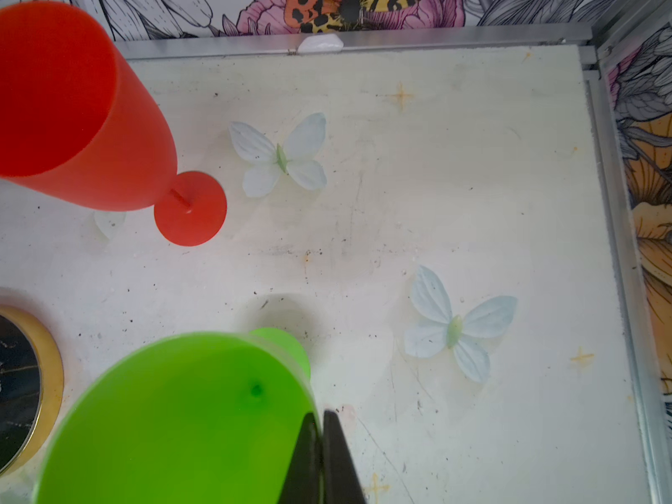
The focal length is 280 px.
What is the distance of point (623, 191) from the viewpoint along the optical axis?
0.37 meters

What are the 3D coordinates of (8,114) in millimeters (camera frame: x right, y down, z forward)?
(-171, -68, 141)

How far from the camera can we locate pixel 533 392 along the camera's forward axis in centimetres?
27.5

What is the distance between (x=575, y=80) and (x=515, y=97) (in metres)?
0.07

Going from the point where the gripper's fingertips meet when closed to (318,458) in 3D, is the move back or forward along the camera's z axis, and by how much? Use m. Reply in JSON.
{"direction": "back", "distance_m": 0.021}

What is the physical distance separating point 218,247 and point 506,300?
29.4 centimetres

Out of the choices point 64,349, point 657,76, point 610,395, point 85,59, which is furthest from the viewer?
point 657,76

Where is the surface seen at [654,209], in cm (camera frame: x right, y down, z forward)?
(35.5, -4.4, 34.2)

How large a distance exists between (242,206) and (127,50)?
240 mm

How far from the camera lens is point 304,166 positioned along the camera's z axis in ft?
0.99

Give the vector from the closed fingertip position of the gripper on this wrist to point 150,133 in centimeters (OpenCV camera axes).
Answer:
(-9.7, -11.7, 6.2)

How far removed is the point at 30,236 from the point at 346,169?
0.33 m

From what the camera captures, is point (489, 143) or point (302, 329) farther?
point (489, 143)

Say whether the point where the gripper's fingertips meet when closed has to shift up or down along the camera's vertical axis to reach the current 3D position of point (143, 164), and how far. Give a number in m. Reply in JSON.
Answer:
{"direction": "up", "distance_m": 0.101}

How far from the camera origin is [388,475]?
0.26 m

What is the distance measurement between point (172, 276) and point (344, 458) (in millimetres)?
266

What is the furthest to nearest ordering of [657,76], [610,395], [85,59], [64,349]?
1. [657,76]
2. [610,395]
3. [64,349]
4. [85,59]

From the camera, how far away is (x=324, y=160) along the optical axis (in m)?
0.30

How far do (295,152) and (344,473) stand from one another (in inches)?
11.23

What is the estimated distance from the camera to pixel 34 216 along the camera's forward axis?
0.28 m

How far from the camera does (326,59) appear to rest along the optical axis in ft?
1.07

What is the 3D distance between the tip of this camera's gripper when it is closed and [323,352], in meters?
0.18

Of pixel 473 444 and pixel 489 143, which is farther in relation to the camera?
pixel 489 143

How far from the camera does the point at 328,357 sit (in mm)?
270

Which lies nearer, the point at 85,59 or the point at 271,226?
the point at 85,59

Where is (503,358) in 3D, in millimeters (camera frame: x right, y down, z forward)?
(161, 98, 279)

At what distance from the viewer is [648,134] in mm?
349
